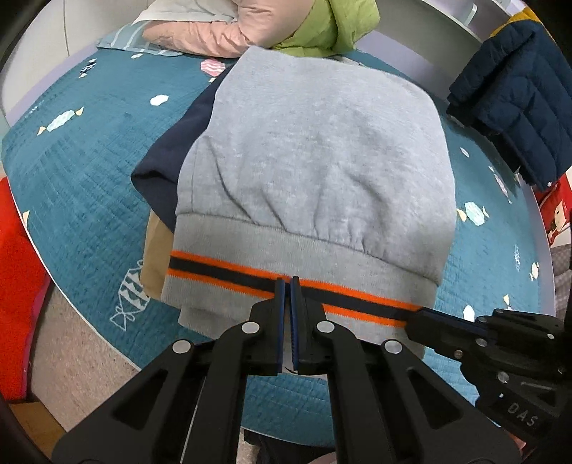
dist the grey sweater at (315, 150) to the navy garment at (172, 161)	105 mm
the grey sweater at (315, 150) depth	146 mm
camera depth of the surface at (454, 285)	284 mm
